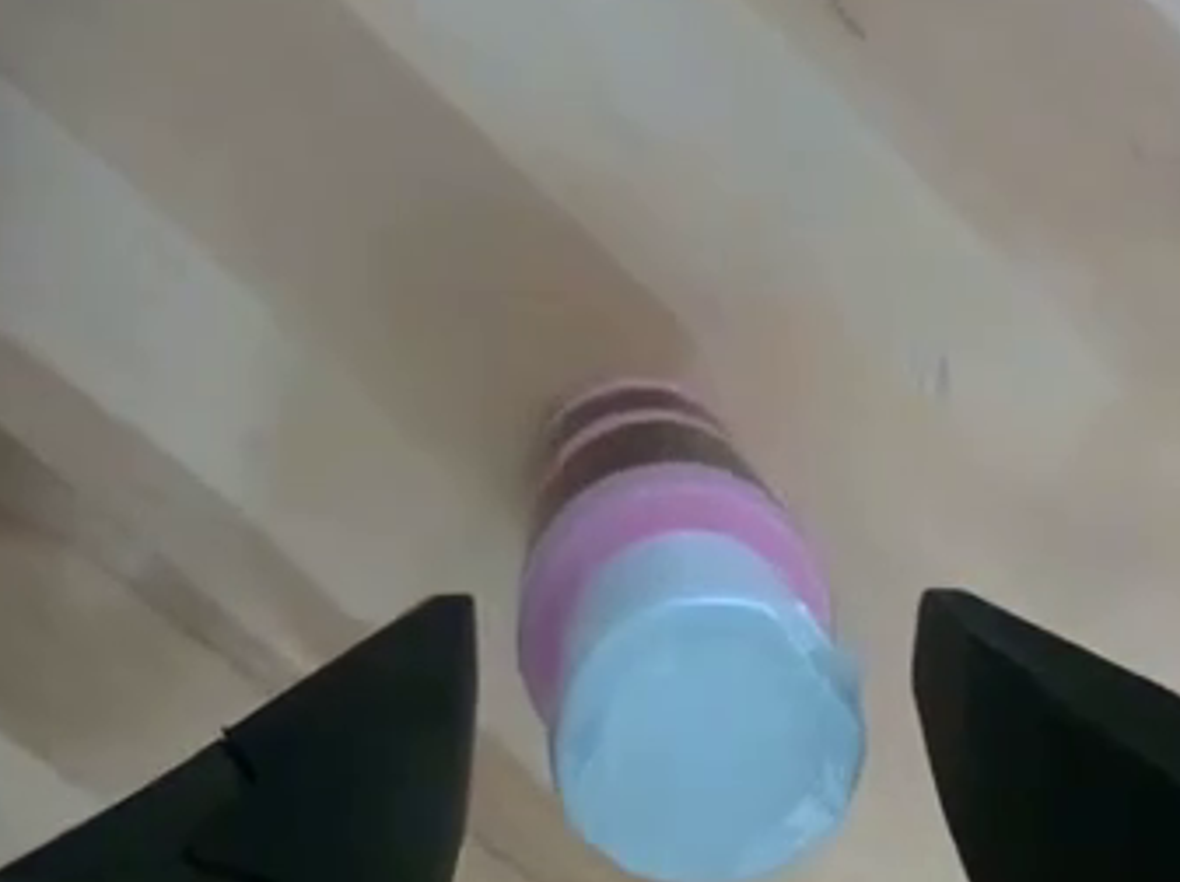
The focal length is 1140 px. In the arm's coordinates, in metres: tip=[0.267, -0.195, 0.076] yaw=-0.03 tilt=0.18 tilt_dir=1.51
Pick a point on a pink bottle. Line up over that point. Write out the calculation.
Pink bottle: pixel (684, 624)
Spot straight below the gripper: (724, 648)
Error right in the image ≈ -0.005 m
Error up in the image ≈ 0.007 m
Image right, in the arm's axes = (cos(yaw), sin(yaw)) = (cos(-0.03), sin(-0.03)) = (1.000, -0.030)
Image up, in the arm's axes = (-sin(yaw), cos(yaw)) = (0.030, 1.000)
Move = error right × image right + error up × image up = -0.005 × (1.000, -0.030) + 0.007 × (0.030, 1.000) = (-0.005, 0.007) m
Target = tip + move = (0.267, -0.195) + (-0.005, 0.007) = (0.262, -0.188) m
Length of the move = √((-0.005)² + 0.007²) = 0.009 m
Lined up already (within 0.02 m)? 0.009 < 0.02, so yes
